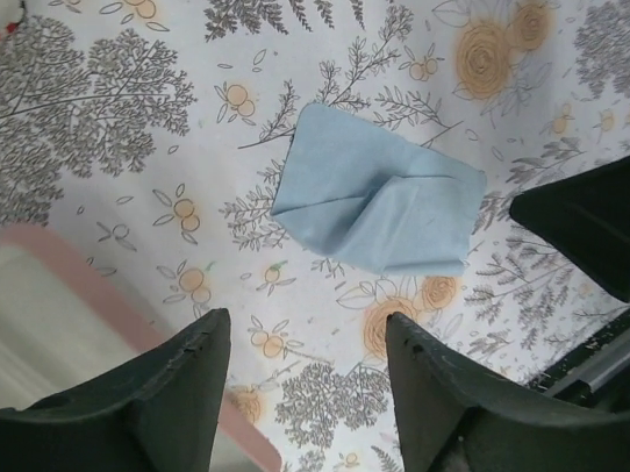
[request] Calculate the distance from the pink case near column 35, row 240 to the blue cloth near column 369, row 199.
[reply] 166 mm
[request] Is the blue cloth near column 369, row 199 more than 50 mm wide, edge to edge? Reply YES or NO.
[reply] YES
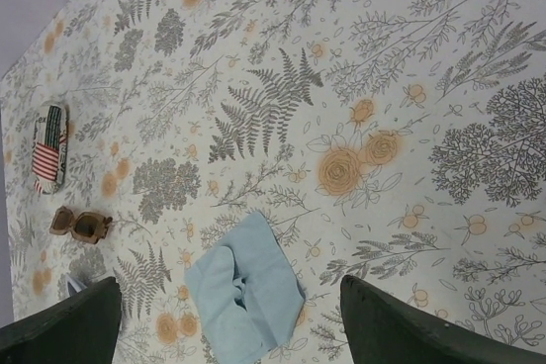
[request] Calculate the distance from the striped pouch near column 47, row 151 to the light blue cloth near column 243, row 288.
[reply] 441 mm
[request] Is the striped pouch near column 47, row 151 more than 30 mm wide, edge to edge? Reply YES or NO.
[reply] YES
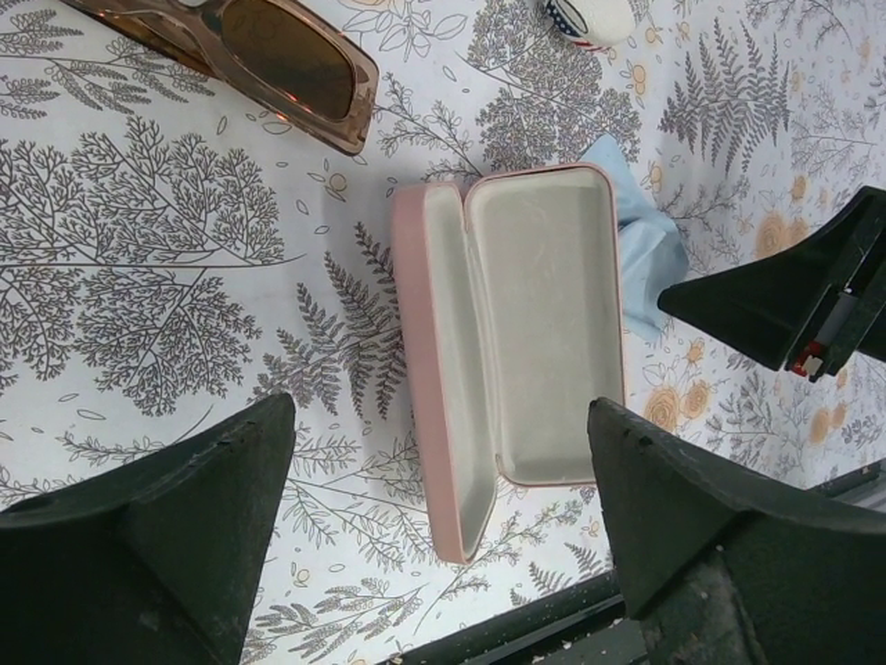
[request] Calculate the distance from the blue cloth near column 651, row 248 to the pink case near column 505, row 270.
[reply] 113 mm
